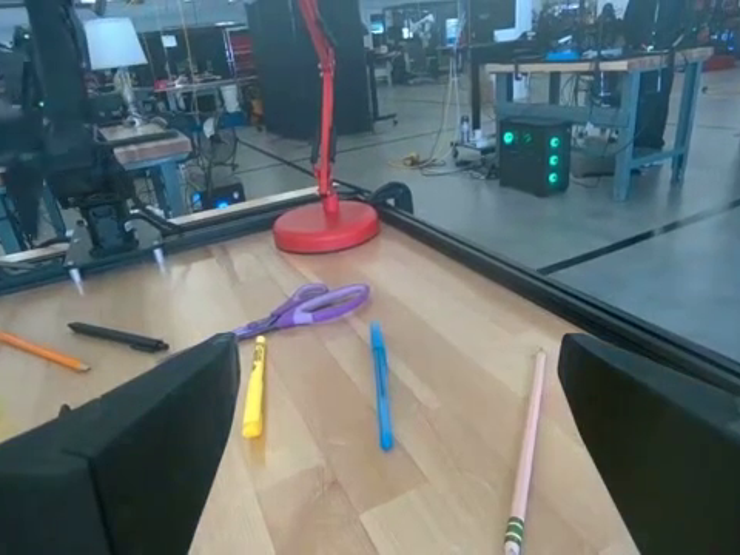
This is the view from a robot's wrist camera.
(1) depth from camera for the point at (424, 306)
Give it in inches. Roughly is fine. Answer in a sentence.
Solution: It's 20 inches away.
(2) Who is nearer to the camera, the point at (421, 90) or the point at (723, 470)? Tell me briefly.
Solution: Looks like the point at (723, 470).
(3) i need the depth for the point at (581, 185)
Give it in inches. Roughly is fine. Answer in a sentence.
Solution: The depth is 143 inches.
